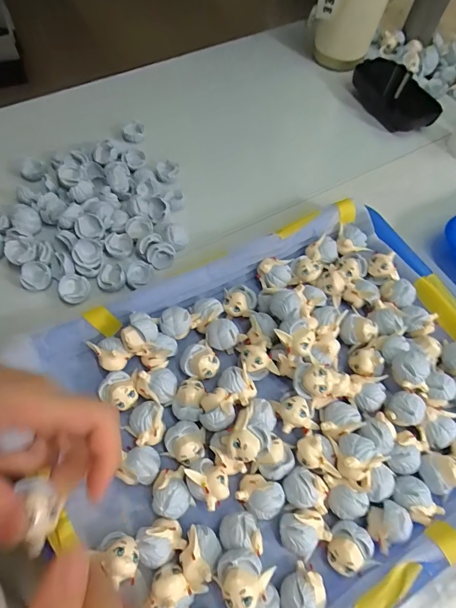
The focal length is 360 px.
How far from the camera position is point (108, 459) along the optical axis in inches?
6.83

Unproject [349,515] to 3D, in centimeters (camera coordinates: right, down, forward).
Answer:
(7.6, 13.2, 22.5)

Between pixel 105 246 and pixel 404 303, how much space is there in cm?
25.5

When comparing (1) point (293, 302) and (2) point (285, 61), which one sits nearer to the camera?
(1) point (293, 302)

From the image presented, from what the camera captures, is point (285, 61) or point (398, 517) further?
point (285, 61)

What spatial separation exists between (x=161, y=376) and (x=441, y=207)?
32.2 cm

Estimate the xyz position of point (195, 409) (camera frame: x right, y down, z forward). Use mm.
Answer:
(-22, 72, 244)

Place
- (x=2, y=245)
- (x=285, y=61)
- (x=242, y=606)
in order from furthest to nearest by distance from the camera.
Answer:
(x=285, y=61) > (x=2, y=245) > (x=242, y=606)

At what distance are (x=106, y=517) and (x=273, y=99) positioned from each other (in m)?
0.569

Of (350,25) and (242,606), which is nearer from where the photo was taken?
(242,606)

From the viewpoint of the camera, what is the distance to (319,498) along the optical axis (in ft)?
0.742

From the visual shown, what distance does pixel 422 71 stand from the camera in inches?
18.22

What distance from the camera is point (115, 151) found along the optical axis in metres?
0.352

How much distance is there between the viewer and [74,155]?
350 mm

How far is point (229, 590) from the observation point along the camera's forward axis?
0.186 m

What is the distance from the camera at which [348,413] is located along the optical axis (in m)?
0.247

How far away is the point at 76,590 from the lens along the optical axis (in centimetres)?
11.6

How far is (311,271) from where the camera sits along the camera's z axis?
0.300m

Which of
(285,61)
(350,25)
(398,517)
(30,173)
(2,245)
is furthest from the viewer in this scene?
(285,61)

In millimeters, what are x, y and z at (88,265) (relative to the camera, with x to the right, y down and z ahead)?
(-117, -32, 300)

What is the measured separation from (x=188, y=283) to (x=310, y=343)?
0.103 metres

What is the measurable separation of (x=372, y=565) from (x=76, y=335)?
24.4 centimetres

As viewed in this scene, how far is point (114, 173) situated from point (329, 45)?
1.066 ft
